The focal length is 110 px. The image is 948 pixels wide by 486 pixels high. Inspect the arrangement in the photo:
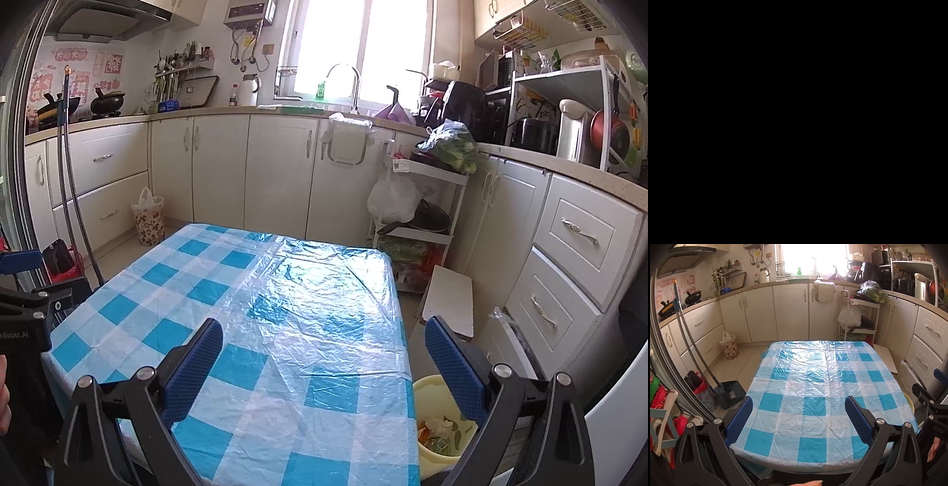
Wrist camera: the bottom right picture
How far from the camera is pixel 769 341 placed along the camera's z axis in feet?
4.526

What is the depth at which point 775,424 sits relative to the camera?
231mm

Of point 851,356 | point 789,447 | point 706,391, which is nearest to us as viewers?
point 789,447

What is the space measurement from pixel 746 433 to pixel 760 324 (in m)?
1.253

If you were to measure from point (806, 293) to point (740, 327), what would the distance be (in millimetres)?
887

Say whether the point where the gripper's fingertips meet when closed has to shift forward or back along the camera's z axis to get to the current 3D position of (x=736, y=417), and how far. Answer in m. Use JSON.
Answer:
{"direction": "back", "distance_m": 0.054}

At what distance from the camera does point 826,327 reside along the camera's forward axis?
1195 millimetres

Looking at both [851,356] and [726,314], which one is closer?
[851,356]

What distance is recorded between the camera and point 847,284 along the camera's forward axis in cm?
87.8

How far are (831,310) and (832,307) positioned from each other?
2.4 centimetres

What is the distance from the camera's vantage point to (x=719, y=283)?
3.653 feet

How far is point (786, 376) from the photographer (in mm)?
361

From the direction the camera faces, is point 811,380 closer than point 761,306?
Yes

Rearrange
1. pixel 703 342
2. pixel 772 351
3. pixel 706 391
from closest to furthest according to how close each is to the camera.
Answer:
pixel 772 351 → pixel 706 391 → pixel 703 342

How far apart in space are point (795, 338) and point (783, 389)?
3.562 feet

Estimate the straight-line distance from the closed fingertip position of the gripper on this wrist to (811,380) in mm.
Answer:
217

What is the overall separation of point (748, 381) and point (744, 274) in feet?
5.184

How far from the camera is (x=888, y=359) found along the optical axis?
682 millimetres

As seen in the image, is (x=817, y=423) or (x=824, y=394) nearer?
(x=817, y=423)

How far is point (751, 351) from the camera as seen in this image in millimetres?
1362

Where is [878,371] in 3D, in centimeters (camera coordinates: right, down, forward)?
(30.0, 2.5, 35.1)

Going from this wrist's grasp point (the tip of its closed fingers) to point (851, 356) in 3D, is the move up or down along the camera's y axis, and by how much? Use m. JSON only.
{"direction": "up", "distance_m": 0.068}

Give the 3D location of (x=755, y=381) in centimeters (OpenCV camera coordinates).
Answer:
(-13.6, 5.2, 34.4)

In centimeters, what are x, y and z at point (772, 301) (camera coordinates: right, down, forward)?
(-27.5, -68.2, 106.8)

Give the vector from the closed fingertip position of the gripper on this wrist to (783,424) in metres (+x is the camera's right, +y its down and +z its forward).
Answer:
(-0.032, 0.099, 0.100)

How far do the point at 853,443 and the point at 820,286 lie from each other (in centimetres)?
108.5

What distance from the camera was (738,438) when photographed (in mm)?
191
